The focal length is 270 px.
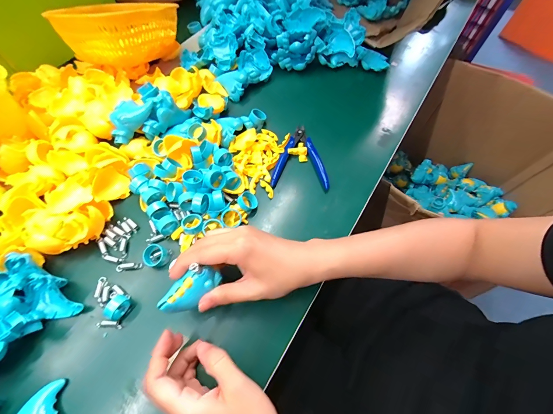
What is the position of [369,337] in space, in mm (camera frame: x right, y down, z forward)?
(121, 170, 358)

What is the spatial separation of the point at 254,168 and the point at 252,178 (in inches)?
0.62

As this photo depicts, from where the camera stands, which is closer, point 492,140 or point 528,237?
point 528,237

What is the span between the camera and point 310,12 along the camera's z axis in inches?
18.88

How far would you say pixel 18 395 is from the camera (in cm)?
27.2

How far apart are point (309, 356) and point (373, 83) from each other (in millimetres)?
484

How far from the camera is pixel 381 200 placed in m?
0.55

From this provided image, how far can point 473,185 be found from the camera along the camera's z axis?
34.26 inches

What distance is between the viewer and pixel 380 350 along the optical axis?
34.9 centimetres

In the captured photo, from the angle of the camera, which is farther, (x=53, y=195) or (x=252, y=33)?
(x=252, y=33)

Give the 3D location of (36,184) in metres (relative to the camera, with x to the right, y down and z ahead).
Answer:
(-0.290, -0.028, 0.331)

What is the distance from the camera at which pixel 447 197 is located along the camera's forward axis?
786mm

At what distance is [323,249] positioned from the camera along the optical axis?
0.28 metres

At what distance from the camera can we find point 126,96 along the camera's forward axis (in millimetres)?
400

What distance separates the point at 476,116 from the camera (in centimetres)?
84.5

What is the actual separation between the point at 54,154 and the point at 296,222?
1.066ft

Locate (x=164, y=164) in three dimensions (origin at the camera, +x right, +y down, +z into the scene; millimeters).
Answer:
(-147, -55, 359)

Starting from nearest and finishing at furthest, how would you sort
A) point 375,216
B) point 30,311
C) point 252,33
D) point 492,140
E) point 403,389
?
point 30,311
point 403,389
point 252,33
point 375,216
point 492,140

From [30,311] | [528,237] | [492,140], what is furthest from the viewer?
[492,140]

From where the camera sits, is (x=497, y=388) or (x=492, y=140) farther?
(x=492, y=140)

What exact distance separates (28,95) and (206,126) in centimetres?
26.1

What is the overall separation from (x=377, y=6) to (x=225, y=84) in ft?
1.20

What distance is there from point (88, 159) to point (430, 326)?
49.2 cm
